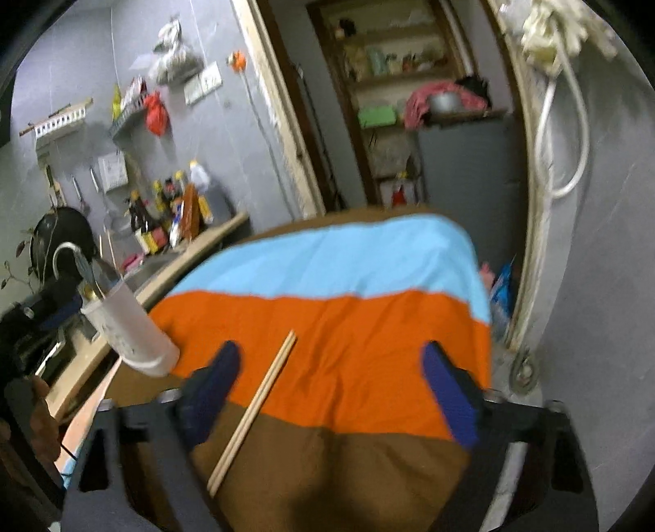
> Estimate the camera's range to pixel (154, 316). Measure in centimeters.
38.0
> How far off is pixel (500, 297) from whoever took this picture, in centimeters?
88.6
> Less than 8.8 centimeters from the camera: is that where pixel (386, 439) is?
No
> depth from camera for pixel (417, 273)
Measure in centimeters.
28.1
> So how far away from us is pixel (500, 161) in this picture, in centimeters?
76.3
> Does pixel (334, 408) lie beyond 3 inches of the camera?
Yes
